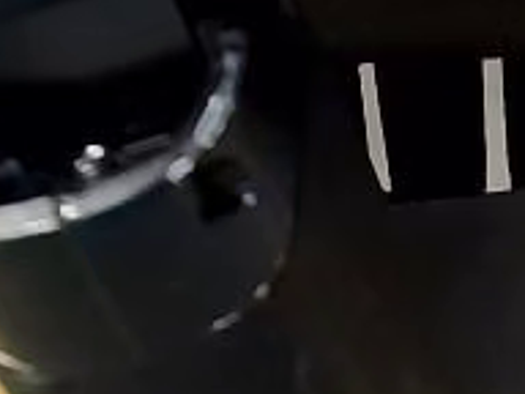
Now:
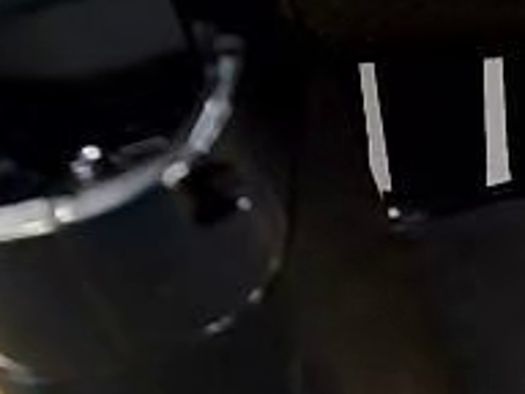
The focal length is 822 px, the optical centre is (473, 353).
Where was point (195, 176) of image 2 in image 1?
on the gripper
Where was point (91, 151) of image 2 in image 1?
on the gripper
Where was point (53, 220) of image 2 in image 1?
on the gripper
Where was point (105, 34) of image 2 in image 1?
on the gripper
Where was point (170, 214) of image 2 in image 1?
on the gripper
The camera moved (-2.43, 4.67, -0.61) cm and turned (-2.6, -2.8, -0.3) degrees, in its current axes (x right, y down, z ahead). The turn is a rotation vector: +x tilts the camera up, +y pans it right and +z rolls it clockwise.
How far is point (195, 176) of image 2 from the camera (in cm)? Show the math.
Same point in image 1: it moves with the camera, so can't triangulate
Depth ≈ 5.6 cm
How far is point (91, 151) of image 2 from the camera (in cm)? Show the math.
Same point in image 1: it moves with the camera, so can't triangulate
Depth ≈ 5.7 cm
